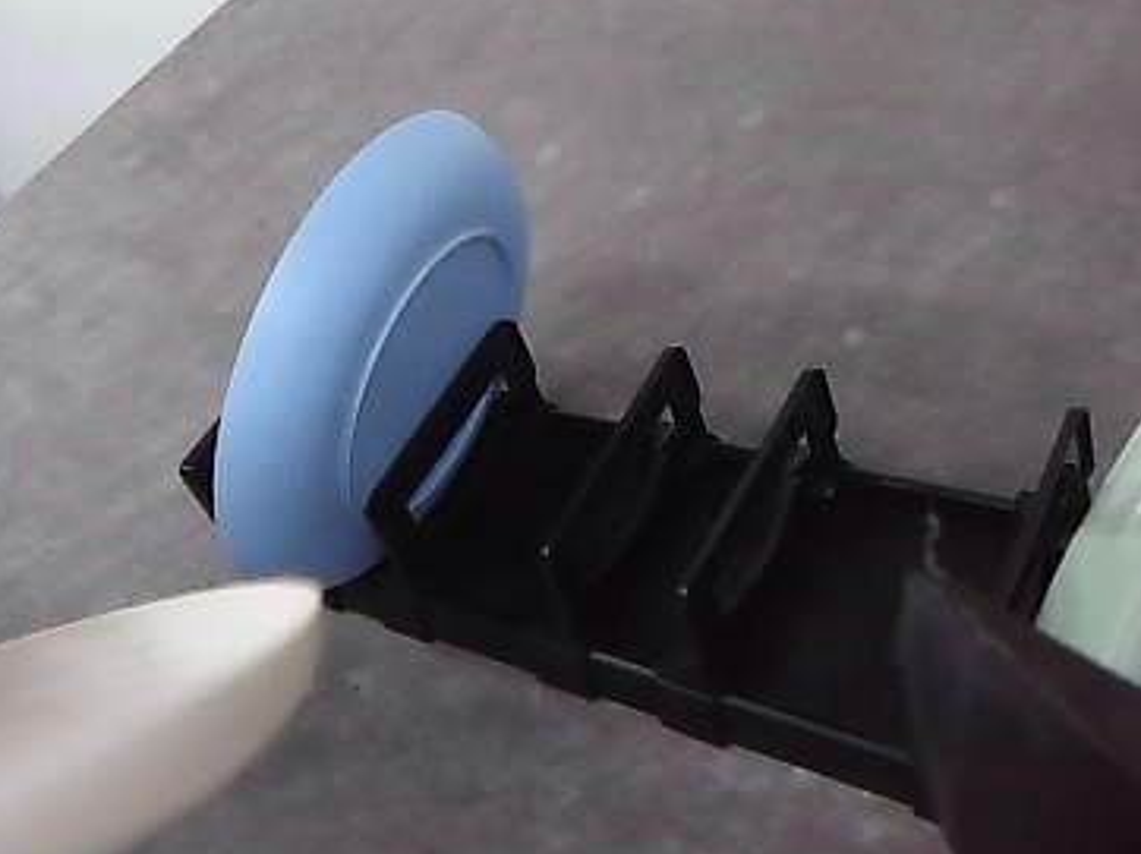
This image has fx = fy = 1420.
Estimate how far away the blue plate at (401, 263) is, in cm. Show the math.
Physical span ≈ 18.3 cm
Opposite edges: (236, 565), (486, 138)
Span in pixels = √((486 - 236)² + (565 - 138)²) = 495 px
Depth = focal length · physical span / span in pixels = 1420 · 18.3 / 495 = 52.5 cm
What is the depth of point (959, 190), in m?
0.65
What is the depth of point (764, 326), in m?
0.63
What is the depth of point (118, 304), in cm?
86.7
